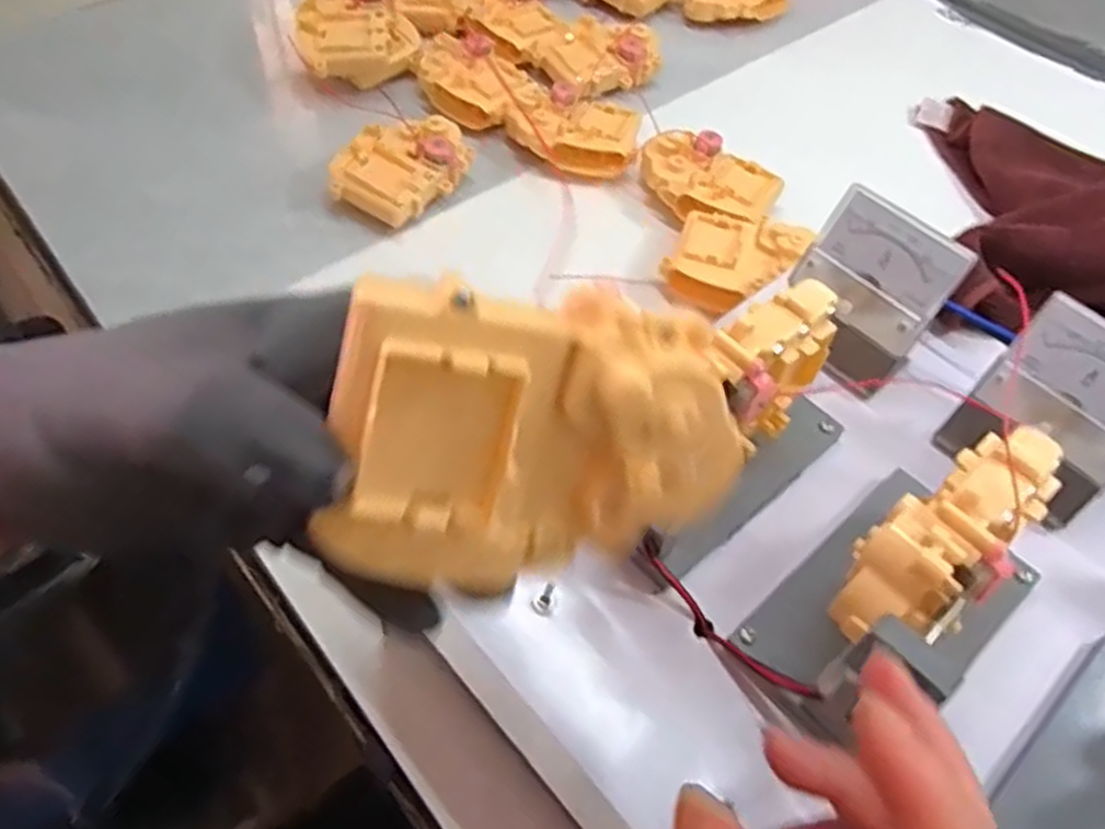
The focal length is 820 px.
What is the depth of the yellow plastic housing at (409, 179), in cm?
55.9
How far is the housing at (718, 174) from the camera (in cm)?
57.1
